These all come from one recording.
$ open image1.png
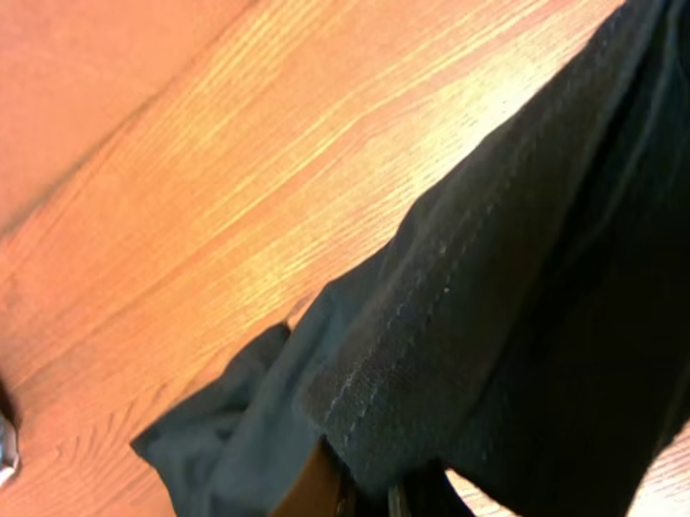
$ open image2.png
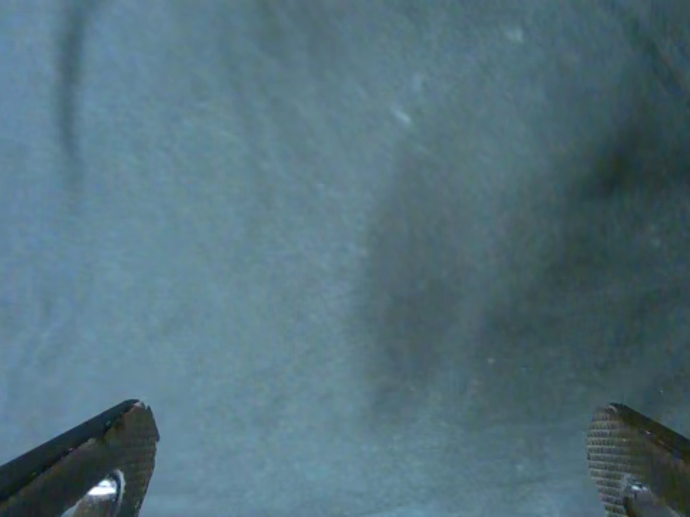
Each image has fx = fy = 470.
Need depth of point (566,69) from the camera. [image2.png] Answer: About 0.130 meters.
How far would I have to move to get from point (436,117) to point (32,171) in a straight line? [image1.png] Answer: About 0.428 meters.
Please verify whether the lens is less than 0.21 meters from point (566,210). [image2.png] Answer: Yes.
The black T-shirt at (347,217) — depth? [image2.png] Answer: About 0.175 meters.
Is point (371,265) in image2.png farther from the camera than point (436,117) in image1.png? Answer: No.
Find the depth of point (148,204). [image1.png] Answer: About 0.481 meters.
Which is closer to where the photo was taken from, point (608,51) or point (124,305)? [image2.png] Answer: Point (608,51).
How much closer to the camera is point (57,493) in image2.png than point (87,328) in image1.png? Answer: 0.451 meters.
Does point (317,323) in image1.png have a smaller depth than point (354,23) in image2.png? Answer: No.
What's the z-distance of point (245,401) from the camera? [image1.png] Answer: About 0.423 meters.
